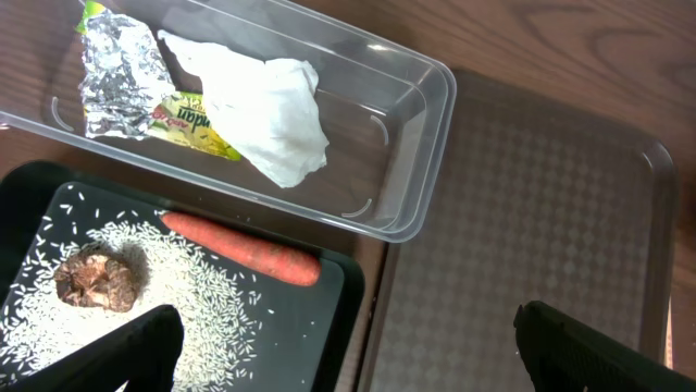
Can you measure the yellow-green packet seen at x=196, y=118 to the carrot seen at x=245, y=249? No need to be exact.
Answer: 120 mm
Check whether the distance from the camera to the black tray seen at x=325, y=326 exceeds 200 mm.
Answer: yes
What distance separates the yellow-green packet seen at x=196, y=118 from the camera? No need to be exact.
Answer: 298 mm
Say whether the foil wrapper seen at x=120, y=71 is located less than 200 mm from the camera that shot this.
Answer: no
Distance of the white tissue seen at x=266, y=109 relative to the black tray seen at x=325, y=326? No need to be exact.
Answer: 192 mm
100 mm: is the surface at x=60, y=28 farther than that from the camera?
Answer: yes
